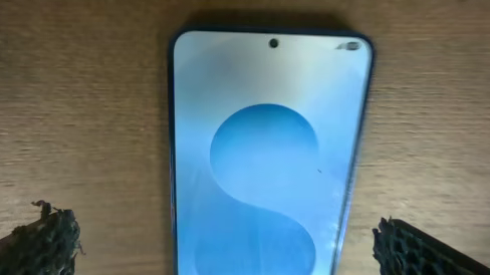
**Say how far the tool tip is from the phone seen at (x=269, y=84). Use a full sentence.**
The phone seen at (x=269, y=84) lies roughly 5.6cm from the fingertips.

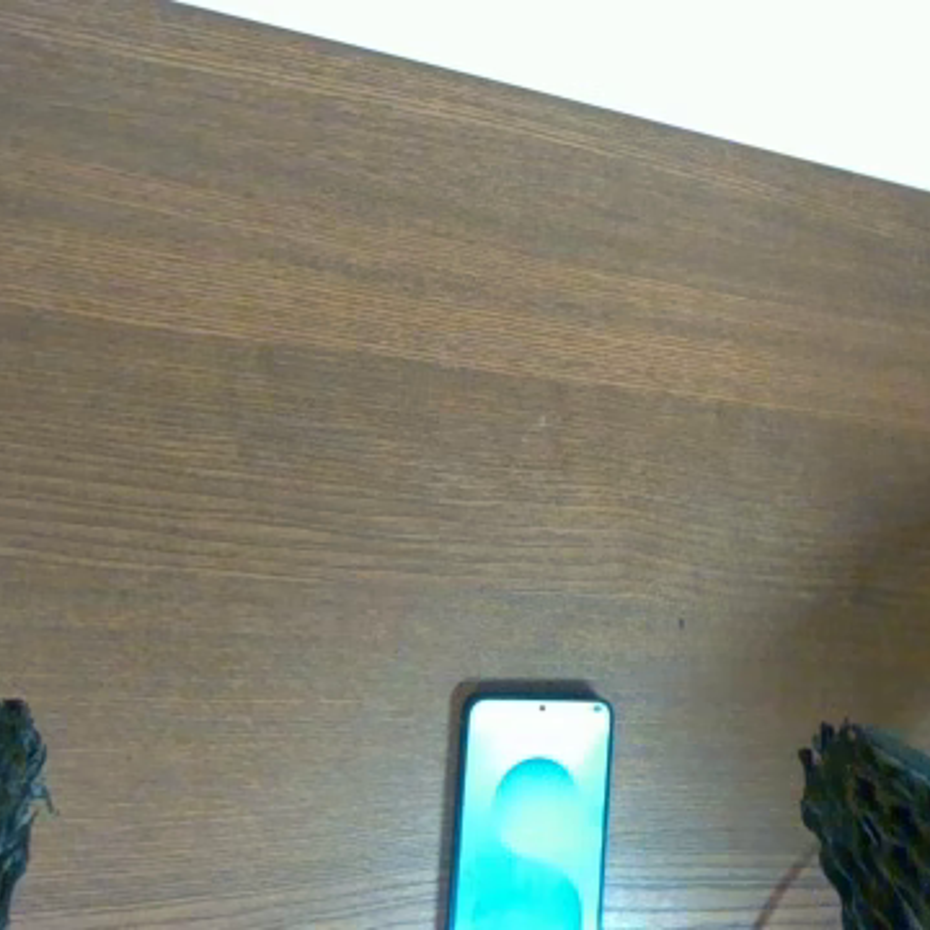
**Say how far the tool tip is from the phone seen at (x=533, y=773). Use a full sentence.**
The phone seen at (x=533, y=773) lies roughly 32.2cm from the fingertips.

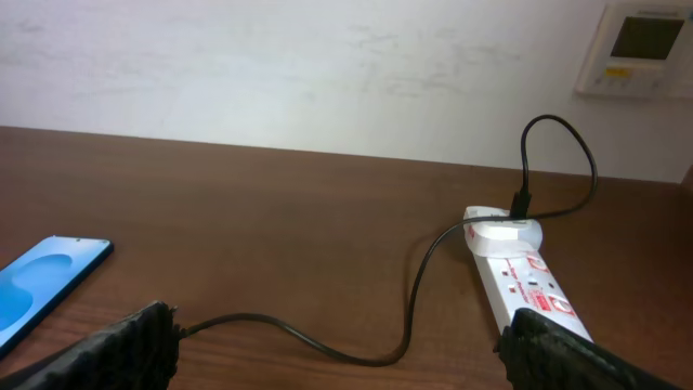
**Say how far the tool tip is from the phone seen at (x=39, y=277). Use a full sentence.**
The phone seen at (x=39, y=277) lies roughly 35.5cm from the fingertips.

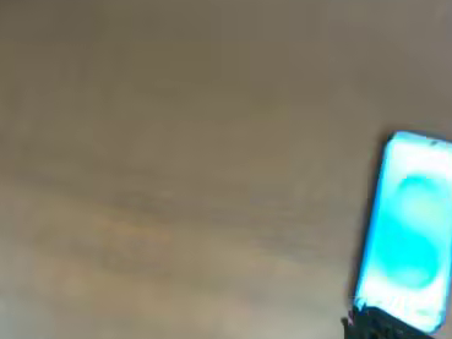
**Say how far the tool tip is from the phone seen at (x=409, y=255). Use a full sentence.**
The phone seen at (x=409, y=255) lies roughly 32.9cm from the fingertips.

